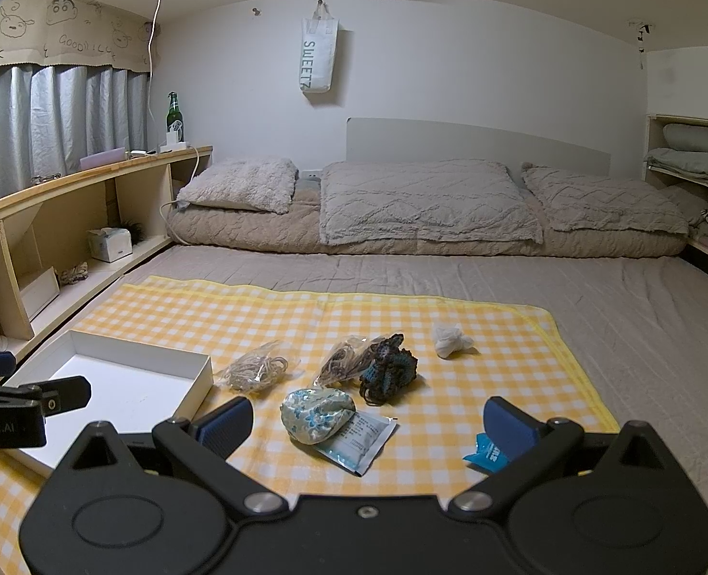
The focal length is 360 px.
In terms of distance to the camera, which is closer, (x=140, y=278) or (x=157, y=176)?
(x=140, y=278)

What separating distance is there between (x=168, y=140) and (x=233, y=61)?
1.360ft

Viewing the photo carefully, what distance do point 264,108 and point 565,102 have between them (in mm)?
1238

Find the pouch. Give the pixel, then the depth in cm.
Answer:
(318, 413), 38.7 cm

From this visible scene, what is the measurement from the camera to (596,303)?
73.4 cm

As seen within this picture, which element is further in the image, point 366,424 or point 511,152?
point 511,152

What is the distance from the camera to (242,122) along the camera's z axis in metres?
1.291

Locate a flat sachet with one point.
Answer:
(361, 441)

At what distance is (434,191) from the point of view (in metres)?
1.098

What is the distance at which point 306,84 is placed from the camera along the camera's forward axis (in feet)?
3.724

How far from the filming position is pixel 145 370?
1.648ft

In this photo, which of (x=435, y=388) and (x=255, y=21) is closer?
(x=435, y=388)

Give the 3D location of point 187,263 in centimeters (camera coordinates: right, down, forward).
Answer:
(-47.8, -7.6, 94.9)

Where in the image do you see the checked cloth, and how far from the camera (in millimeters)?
(267,314), 715 millimeters

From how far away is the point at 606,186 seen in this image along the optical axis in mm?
1091

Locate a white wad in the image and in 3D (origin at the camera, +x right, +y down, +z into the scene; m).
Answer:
[450,340], at (0.156, 0.085, 0.558)

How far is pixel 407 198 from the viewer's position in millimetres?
1079

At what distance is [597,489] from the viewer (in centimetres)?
4.7

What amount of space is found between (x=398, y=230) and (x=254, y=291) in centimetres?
46.4

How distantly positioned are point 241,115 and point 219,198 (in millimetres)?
470

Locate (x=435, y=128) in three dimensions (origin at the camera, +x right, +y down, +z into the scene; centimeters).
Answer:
(30.6, -62.3, 126.5)

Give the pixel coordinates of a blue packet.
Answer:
[489,456]
